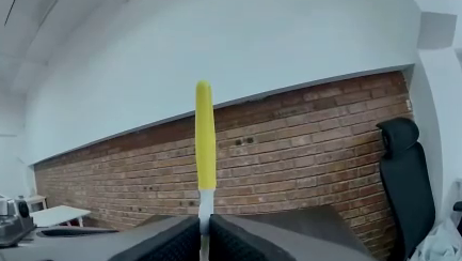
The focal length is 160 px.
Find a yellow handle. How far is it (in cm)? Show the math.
Pixel: (205, 137)
Edge pixels: (203, 81), (206, 188)
Apparent size = √((206 - 203)² + (188 - 81)²) = 107 px
True size ≈ 8.1 cm
Distance from the camera = focal length · true size / apparent size = 160 · 8.1 / 107 = 12.1 cm
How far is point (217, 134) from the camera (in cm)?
99.5
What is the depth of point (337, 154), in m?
0.750
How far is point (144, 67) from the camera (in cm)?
104.4
